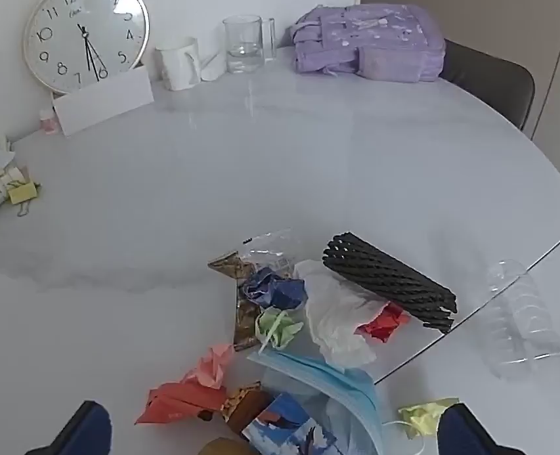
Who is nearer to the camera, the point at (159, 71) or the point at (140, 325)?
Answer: point at (140, 325)
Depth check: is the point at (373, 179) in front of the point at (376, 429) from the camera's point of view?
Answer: no
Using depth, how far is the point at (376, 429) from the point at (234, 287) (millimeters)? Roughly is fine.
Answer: 221
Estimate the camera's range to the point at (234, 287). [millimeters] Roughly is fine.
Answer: 435
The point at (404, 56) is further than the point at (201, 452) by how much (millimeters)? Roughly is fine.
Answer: 496
